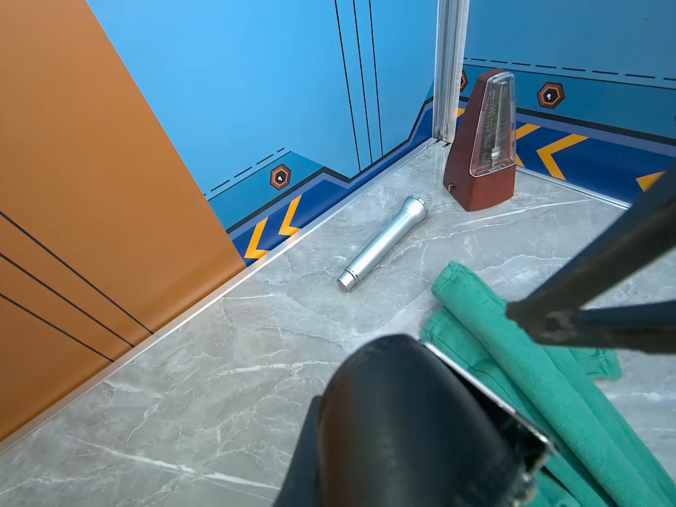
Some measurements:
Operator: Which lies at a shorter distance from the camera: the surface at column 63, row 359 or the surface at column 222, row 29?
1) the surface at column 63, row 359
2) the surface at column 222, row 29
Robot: 2
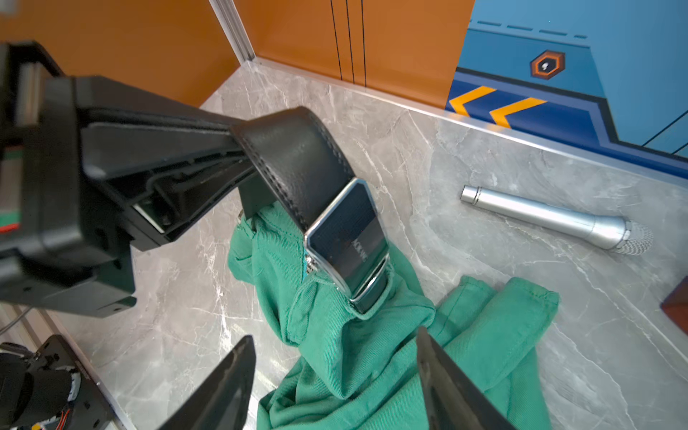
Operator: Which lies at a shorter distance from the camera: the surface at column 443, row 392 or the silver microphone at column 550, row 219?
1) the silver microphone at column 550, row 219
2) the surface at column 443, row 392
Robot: 2
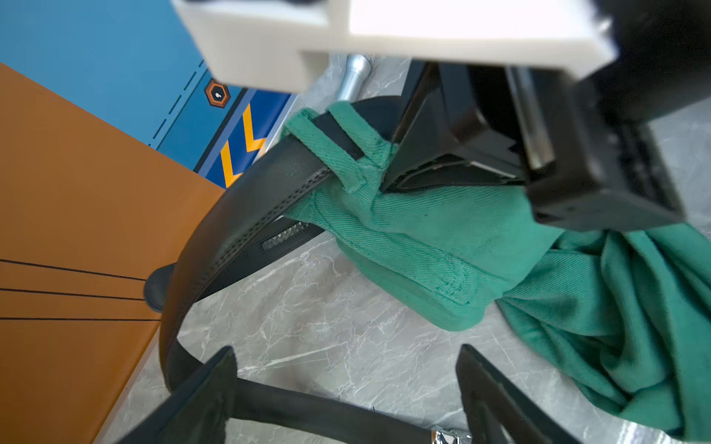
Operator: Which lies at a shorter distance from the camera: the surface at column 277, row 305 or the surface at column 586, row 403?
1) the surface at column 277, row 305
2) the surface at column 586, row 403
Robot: 2
